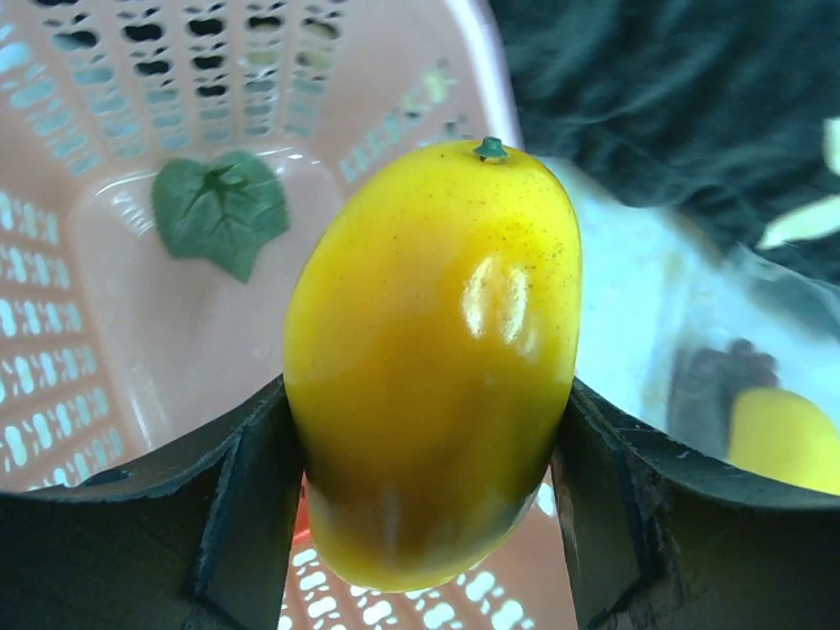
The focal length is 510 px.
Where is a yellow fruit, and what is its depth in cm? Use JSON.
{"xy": [433, 320], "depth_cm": 9.1}
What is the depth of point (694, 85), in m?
0.288
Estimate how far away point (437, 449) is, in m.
0.098
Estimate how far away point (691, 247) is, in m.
0.443
